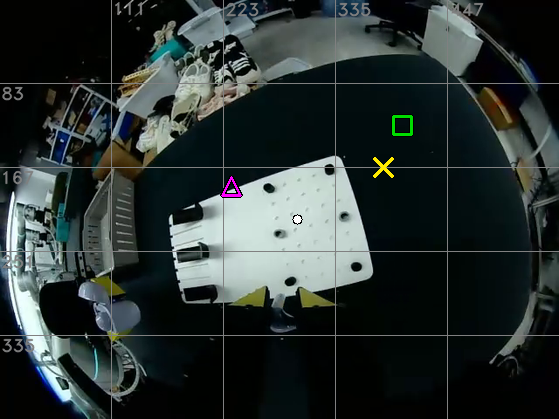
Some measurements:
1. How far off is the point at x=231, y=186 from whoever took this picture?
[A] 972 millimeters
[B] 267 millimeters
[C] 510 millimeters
[B]
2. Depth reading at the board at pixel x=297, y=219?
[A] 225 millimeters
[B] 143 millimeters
[A]
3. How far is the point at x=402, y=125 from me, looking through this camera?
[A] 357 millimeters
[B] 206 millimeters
[B]
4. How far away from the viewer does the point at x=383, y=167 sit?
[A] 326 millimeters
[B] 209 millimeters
[B]
